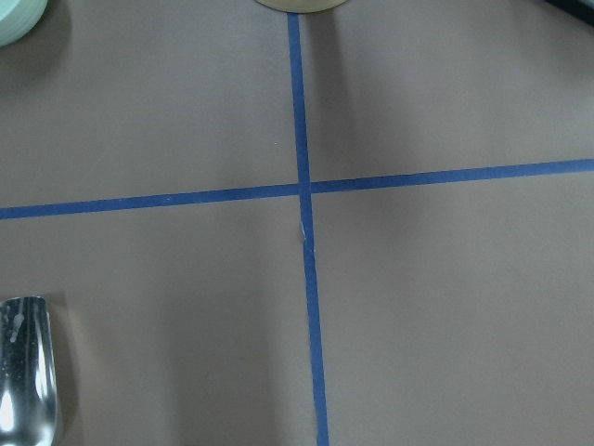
Operator: Measure the straight-line distance from the surface at (139, 98) to the surface at (493, 195). (Unit: millimeters)
Robot: Around 318 millimeters.
Operator: Report the depth value at the surface at (283, 365). (Unit: millimeters)
Robot: Around 358 millimeters.
Operator: Taking 200 millimeters as the threshold, is the surface at (251, 126) beyond it from the camera? Write 1 for yes and 0 for no.
Robot: 1
Operator: Tell me how far into the scene the surface at (493, 195) sits, measured from the camera. (Unit: millimeters)
Robot: Around 360 millimeters.
Operator: Work out how far the surface at (290, 76) is from the camera's viewpoint. (Unit: millimeters)
Robot: Around 377 millimeters.
